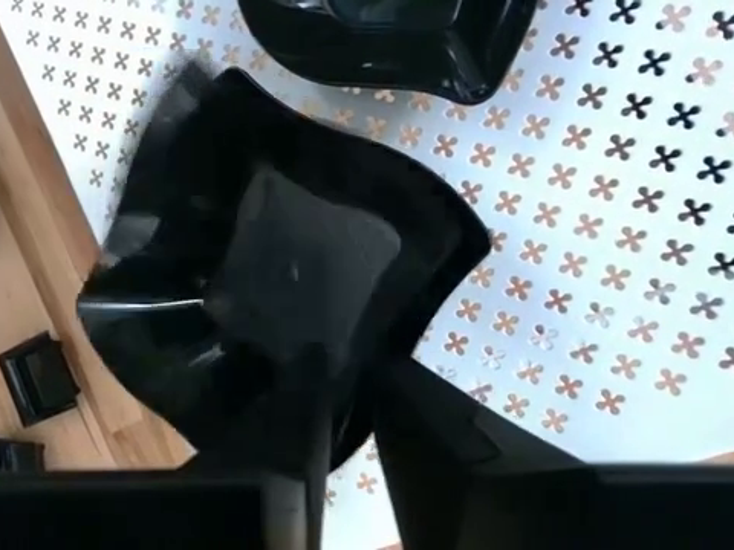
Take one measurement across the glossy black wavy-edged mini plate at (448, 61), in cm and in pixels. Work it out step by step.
Real span ≈ 6.6 cm
Opposite edges: (268, 52), (517, 52)
Span in the image = 517 - 268 = 249 px
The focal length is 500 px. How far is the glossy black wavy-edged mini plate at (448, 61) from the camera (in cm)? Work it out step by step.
Distance from the camera = focal length · real span / span in the image = 500 · 6.6 / 249 = 13.3 cm
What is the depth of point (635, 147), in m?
0.131
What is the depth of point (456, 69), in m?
0.123
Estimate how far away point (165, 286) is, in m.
0.123
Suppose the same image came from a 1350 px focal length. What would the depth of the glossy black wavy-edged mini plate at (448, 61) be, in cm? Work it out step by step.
Distance from the camera = focal length · real span / span in the image = 1350 · 6.6 / 249 = 35.8 cm
